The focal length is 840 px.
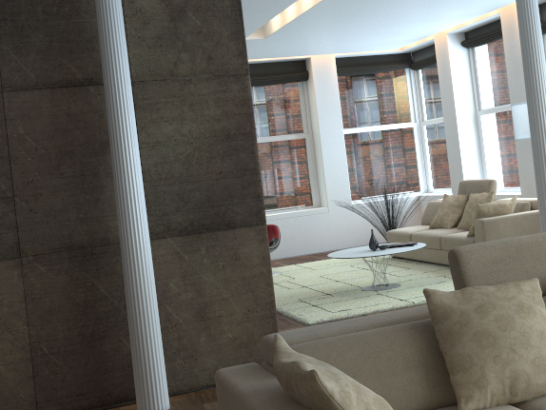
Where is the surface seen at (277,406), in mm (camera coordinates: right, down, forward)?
(16, 652, 2788)

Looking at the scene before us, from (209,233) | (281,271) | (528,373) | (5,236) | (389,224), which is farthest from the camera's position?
(389,224)

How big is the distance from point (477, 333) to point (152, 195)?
279cm

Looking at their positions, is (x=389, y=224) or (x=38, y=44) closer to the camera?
(x=38, y=44)

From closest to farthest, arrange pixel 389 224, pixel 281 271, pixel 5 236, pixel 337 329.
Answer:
1. pixel 337 329
2. pixel 5 236
3. pixel 281 271
4. pixel 389 224

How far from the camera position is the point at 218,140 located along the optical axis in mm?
5546

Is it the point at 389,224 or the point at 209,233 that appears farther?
the point at 389,224

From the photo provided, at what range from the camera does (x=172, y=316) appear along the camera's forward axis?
5.48 metres

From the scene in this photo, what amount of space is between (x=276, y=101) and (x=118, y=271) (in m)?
8.03

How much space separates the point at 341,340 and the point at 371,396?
0.50 metres

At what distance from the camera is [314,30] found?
10.3 meters

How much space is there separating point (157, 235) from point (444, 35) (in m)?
7.62

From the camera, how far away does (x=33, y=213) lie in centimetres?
524

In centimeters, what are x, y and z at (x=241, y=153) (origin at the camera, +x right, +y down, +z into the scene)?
(-21, -34, 559)

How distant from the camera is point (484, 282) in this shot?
3445 mm

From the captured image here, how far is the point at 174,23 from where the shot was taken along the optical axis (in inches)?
215

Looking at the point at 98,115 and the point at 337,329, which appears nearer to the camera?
the point at 337,329

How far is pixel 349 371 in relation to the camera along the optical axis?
3.16 m

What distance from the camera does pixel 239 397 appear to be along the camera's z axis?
303 cm

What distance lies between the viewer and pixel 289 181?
43.0 feet

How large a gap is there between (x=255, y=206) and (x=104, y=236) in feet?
3.22

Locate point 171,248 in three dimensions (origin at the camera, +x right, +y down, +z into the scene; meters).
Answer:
(-0.64, 0.28, 5.47)

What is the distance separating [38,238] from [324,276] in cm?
529
